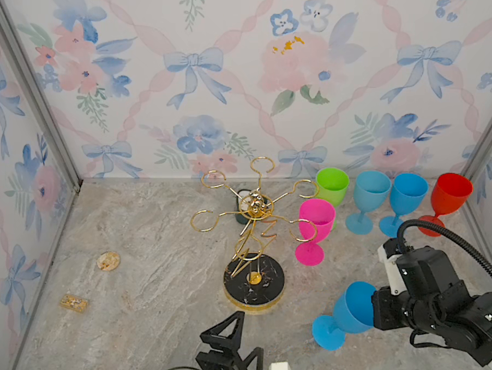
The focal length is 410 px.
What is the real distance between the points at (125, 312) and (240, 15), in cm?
72.7
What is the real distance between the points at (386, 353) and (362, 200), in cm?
36.7
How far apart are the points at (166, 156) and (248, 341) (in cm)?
59.6
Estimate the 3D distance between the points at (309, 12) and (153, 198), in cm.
63.8
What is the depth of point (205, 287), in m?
1.006
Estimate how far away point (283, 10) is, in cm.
89.6
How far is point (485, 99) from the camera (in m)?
1.055
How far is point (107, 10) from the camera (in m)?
0.888
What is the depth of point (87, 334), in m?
0.932
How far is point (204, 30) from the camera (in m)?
0.926
